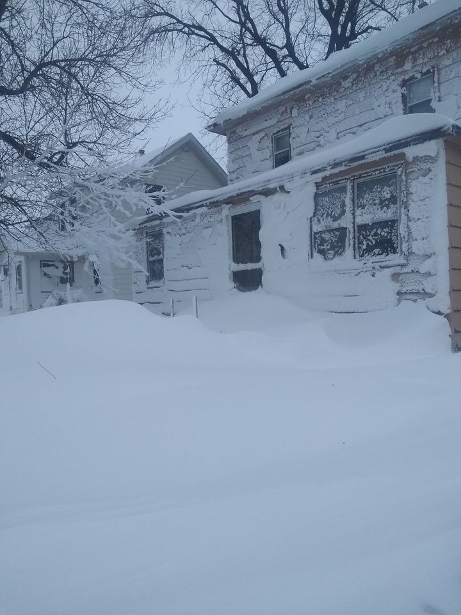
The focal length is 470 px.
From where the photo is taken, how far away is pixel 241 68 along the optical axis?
20.3 meters

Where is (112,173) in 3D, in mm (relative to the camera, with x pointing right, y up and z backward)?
(-2668, 3029, -10547)

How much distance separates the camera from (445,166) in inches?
264

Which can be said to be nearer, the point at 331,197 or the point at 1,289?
the point at 331,197

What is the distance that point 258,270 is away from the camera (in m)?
9.74

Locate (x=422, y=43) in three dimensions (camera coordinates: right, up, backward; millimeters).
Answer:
(3872, 5319, -9430)

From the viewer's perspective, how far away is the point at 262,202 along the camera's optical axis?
9.46 meters

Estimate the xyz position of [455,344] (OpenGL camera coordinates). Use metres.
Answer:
(3.23, -0.54, -6.71)

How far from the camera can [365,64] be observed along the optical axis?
403 inches

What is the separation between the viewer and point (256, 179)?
9.32 m

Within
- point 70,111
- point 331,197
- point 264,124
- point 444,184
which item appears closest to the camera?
point 444,184

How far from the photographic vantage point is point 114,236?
45.2ft

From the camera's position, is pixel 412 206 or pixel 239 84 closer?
pixel 412 206

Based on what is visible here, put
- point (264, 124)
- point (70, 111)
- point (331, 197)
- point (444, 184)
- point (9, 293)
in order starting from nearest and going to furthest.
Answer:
point (444, 184), point (331, 197), point (70, 111), point (264, 124), point (9, 293)

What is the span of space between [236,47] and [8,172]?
13891 millimetres

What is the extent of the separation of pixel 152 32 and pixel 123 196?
10364 mm

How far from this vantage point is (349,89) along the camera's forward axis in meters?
10.7

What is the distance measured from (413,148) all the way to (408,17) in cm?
444

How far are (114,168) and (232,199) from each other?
9.38ft

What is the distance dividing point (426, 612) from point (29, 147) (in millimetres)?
11254

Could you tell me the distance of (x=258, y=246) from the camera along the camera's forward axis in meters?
10.4

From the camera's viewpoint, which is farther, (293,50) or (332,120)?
(293,50)

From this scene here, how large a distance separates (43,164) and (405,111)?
8.00 metres
